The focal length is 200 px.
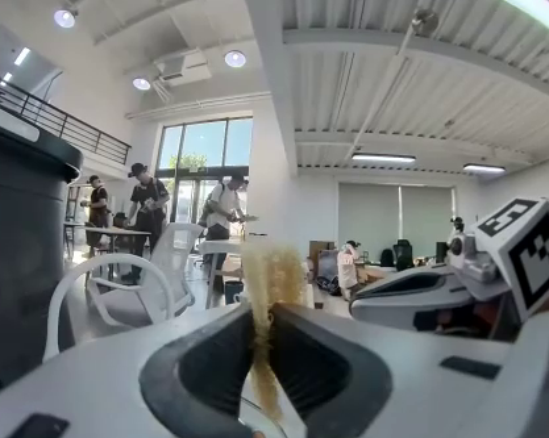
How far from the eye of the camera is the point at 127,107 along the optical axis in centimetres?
476.7

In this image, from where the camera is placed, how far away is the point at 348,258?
12.163 feet

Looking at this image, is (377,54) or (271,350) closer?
(271,350)

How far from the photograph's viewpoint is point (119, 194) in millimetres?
5147

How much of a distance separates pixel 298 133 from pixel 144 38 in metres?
4.841

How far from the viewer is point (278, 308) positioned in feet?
0.339

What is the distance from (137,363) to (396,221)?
571.1 centimetres

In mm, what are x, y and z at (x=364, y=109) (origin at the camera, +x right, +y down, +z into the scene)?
(1321, -1546, 2475)

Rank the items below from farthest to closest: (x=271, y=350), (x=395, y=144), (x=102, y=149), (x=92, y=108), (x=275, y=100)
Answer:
(x=102, y=149)
(x=92, y=108)
(x=395, y=144)
(x=275, y=100)
(x=271, y=350)

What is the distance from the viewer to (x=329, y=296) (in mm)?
3617

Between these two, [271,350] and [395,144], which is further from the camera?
[395,144]

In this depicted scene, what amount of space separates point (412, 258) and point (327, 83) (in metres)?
4.445

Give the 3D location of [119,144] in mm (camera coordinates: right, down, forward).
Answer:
(-5041, -2384, 4975)

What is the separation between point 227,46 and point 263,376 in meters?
5.489

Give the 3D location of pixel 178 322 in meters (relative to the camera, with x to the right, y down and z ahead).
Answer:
(-0.040, 0.046, 0.074)

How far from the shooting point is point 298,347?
8.2cm

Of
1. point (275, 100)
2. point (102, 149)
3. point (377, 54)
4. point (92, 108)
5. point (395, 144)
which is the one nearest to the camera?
point (377, 54)

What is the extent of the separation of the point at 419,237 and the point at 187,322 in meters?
5.978

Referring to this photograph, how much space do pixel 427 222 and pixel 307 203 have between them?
3323 mm

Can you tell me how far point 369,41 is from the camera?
3.890 ft

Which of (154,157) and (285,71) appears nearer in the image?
(285,71)

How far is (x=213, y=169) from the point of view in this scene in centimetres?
529.1

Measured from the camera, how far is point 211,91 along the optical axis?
187.68 inches
